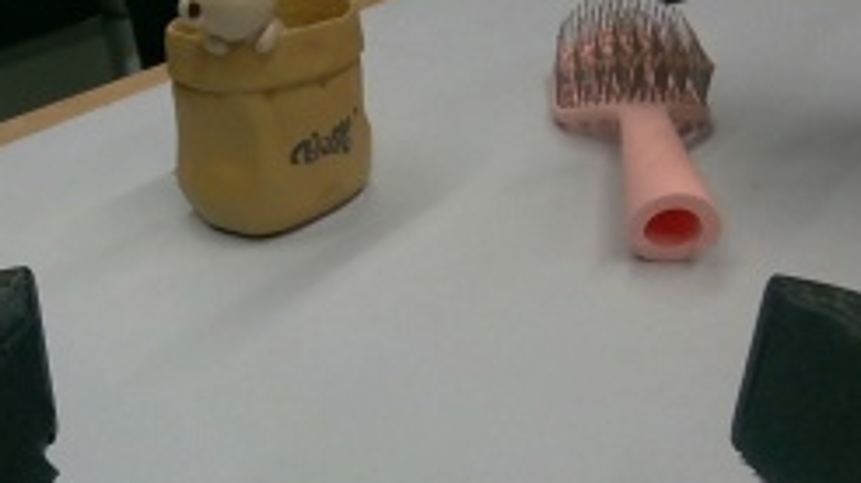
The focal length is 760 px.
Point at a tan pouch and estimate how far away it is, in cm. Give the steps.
Location: (271, 106)
Edges: (175, 120), (360, 105)
Apparent size = sqrt((360 - 175)^2 + (120 - 105)^2) = 186 px
Actual size: about 7.4 cm
Distance = focal length * actual size / apparent size = 760 * 7.4 / 186 = 30.2 cm
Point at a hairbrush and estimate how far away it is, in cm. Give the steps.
Location: (631, 85)
Edges: (565, 128), (709, 121)
Apparent size = sqrt((709 - 565)^2 + (128 - 121)^2) = 144 px
Actual size: about 6.5 cm
Distance = focal length * actual size / apparent size = 760 * 6.5 / 144 = 34.3 cm
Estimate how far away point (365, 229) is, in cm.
31.2
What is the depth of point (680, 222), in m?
0.27
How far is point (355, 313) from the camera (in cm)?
26.4
